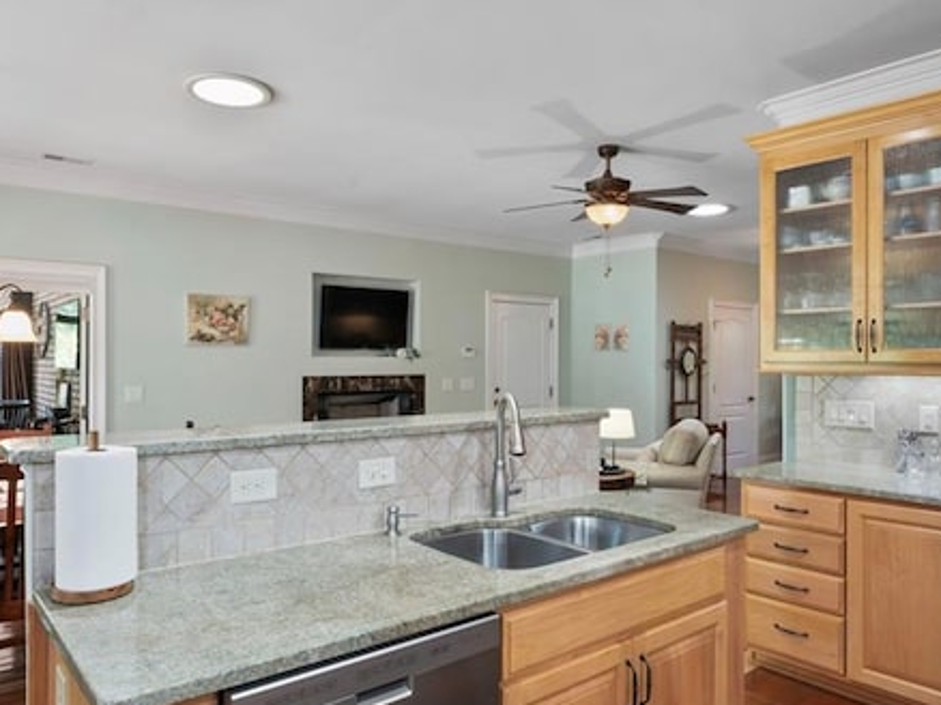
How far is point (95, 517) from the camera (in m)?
1.43
